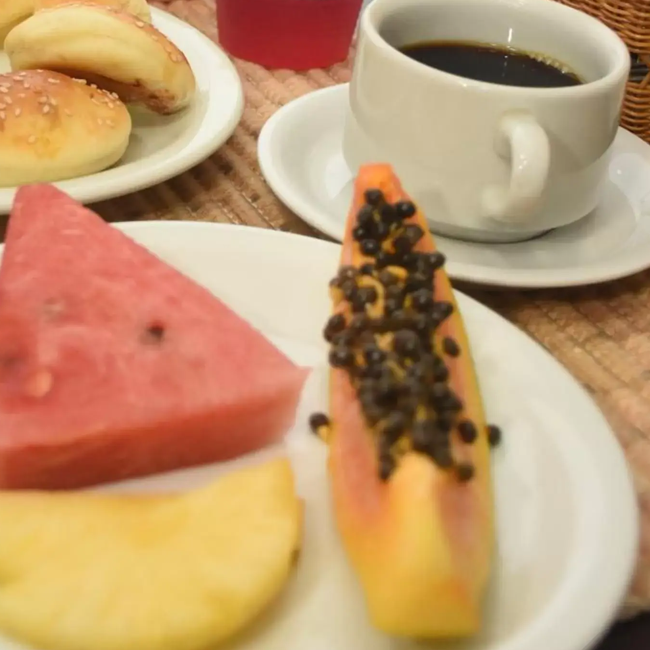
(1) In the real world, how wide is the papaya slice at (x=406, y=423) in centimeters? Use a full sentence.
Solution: The physical width of the papaya slice at (x=406, y=423) comes out to 3.8 cm.
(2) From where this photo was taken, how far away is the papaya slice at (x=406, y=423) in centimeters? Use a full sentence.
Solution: In this image, the depth of the papaya slice at (x=406, y=423) is roughly 47.5 cm.
